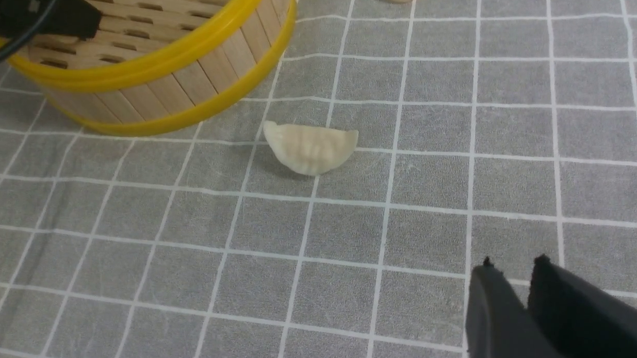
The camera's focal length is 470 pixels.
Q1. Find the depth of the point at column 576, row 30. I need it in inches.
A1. 12.9 inches

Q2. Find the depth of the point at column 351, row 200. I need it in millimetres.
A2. 297 millimetres

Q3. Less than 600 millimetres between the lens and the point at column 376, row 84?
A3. yes

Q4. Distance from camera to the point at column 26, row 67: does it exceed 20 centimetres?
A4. yes

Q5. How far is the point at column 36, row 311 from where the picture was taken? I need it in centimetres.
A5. 30.3 centimetres

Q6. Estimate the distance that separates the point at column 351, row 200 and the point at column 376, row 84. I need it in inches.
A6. 3.7 inches

